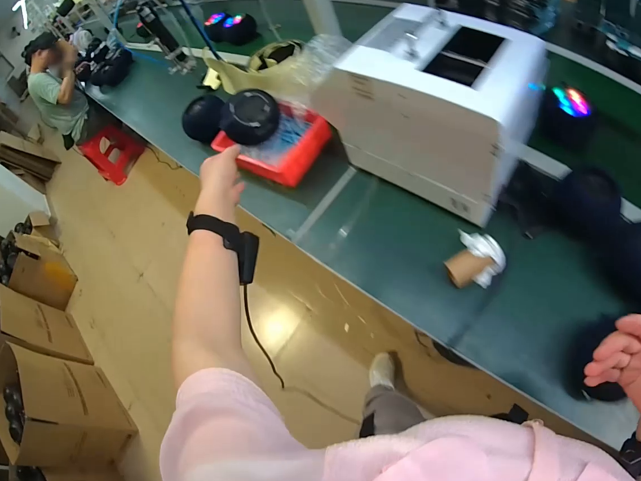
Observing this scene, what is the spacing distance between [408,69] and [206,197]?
308 millimetres

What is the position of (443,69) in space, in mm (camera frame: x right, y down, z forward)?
(179, -259, 452)

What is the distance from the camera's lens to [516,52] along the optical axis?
365mm

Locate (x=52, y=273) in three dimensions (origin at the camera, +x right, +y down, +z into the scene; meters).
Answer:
(-1.935, 0.229, 1.925)

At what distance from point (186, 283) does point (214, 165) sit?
0.18 meters

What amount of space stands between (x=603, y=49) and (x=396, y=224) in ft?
2.79

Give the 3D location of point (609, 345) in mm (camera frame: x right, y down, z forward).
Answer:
(234, 88, 200)

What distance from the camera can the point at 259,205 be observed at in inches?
28.75

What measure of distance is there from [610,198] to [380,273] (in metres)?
0.46

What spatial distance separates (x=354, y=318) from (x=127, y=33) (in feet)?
8.45

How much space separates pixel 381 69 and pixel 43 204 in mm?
3412

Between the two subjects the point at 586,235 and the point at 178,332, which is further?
the point at 586,235

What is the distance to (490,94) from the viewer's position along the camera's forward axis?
1.159 feet

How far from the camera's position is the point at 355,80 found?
17.63 inches

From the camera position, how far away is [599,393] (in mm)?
367

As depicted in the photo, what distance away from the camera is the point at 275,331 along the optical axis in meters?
1.45

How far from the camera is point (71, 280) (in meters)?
2.04

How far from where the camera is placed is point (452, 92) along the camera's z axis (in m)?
0.37

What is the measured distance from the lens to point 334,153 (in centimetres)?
74.3
